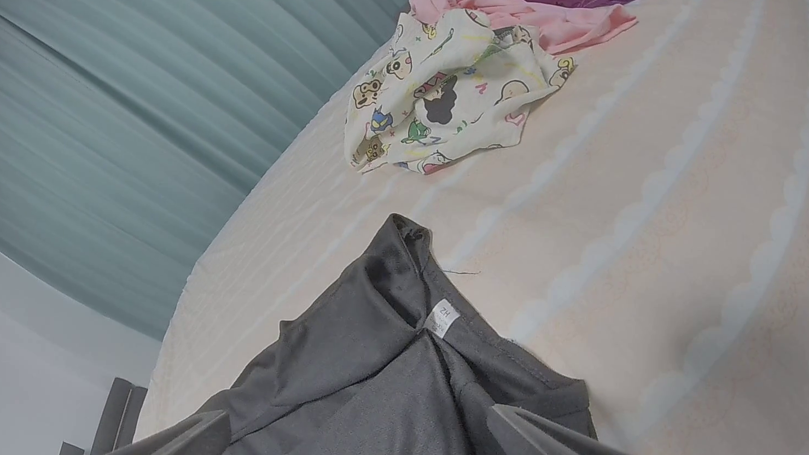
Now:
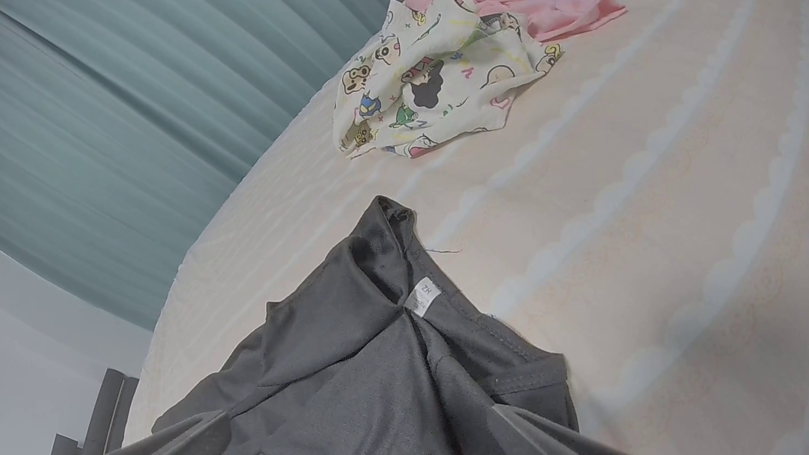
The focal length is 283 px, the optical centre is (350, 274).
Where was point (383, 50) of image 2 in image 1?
[394, 64]
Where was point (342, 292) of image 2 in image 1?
[357, 313]
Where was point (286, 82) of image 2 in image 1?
[293, 92]
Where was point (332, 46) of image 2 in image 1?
[338, 56]
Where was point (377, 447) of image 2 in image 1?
out of view
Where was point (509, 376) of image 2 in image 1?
[532, 403]
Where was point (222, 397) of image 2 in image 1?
[233, 415]
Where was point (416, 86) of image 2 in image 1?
[429, 102]
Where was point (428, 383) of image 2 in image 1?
[452, 408]
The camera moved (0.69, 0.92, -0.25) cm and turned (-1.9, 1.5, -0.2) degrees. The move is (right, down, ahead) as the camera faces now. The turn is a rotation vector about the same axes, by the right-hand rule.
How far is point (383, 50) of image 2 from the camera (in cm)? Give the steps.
Same point in image 1: (394, 64)
Lens distortion: too large to triangulate
Estimated depth ≈ 28.5 cm
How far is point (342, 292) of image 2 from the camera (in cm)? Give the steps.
Same point in image 1: (357, 313)
Lens distortion: small
Without the rotation = (357, 313) rotated by (1.9, -1.5, 0.2) degrees = (349, 303)
Disparity in y = 303 - 292 = 11 px
Pixels from centre = 303 - 274 = 29 px
Depth = (focal length · move down - pixels from centre · move ahead) / disparity = (283 · 0.92 - 29 · (-0.25)) / 11 = (260.36 - (-7.25)) / 11 = 267.61 / 11 = 24.3 cm
